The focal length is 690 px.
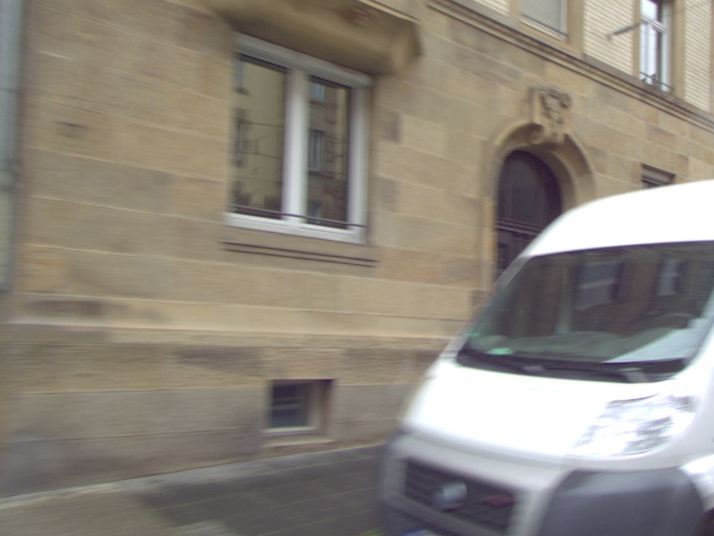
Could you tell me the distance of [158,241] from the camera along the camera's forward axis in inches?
255

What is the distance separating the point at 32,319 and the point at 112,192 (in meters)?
1.22

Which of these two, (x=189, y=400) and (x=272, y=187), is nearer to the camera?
(x=189, y=400)

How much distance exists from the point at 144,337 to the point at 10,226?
1467 mm

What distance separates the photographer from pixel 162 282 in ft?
21.3

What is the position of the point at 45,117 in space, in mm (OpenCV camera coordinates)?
(-2538, -1174, 6060)

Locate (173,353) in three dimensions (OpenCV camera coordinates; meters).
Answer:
(-1.65, 0.76, 6.42)

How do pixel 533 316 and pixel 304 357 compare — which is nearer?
pixel 533 316

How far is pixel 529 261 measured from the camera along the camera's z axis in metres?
4.72

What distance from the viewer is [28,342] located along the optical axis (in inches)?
229

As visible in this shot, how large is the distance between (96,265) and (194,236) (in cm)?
90

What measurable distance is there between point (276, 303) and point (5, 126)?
2.77 metres

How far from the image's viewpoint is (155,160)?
652 cm

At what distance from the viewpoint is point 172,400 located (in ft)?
21.0

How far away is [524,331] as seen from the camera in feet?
16.1

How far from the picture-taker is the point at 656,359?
327 centimetres

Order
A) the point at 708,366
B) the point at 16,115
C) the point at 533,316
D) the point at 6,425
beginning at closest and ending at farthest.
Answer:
1. the point at 708,366
2. the point at 533,316
3. the point at 6,425
4. the point at 16,115

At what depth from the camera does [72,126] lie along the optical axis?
20.2 ft

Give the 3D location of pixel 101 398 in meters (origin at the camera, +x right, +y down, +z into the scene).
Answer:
(-2.15, 1.08, 6.06)

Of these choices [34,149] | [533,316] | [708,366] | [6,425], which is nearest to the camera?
[708,366]

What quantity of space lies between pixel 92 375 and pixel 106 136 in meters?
1.98

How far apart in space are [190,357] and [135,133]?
1.99m

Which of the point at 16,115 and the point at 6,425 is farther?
the point at 16,115
